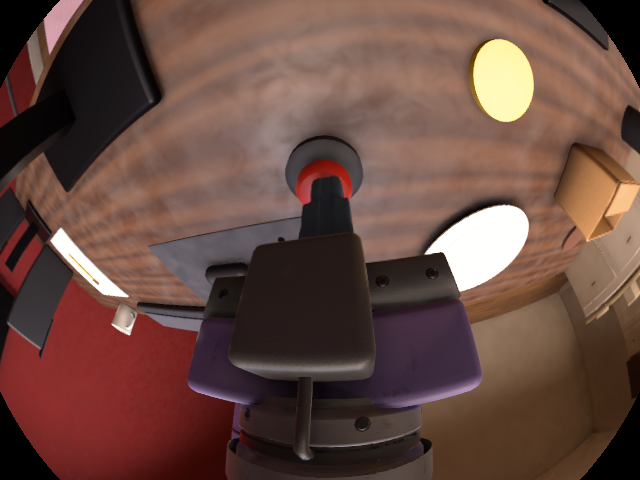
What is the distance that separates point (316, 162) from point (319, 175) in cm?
1.3

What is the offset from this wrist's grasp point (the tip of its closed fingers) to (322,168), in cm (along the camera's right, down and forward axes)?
(-0.5, -1.6, -0.8)

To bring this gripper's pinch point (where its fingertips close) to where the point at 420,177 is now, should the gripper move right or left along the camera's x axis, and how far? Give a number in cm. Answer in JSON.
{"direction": "right", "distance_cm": 9.2}

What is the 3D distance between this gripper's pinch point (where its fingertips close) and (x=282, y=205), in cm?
8.0

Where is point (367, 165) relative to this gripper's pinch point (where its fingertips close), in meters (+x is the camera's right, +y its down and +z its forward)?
(0.037, -0.033, 0.029)

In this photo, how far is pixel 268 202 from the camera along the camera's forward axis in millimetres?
217

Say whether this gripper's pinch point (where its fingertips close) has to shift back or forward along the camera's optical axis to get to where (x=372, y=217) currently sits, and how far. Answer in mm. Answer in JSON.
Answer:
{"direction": "forward", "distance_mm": 74}

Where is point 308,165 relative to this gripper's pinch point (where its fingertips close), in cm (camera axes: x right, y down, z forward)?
(-1.5, -2.1, 0.0)

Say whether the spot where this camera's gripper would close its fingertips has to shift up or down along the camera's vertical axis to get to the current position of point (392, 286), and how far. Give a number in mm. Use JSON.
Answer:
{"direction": "down", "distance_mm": 50}

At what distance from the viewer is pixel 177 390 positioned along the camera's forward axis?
142.3 cm

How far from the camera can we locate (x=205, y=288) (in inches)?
13.97

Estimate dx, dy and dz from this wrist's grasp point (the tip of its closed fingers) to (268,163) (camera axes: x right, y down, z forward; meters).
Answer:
(-0.054, -0.036, 0.030)

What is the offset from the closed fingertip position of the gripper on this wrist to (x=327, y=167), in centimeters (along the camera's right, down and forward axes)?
(-0.1, -1.7, -0.8)

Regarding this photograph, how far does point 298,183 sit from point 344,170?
0.118 ft

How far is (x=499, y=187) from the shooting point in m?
0.184

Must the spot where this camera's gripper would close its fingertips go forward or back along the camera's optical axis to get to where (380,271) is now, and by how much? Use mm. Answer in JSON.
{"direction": "back", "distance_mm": 84}

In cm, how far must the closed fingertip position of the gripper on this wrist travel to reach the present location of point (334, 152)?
3.5

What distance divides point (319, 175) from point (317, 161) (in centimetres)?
1.4

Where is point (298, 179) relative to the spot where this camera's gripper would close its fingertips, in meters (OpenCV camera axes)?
(-0.023, -0.011, 0.001)

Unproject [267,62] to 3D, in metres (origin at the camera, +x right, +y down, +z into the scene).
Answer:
(-0.040, -0.134, 0.118)
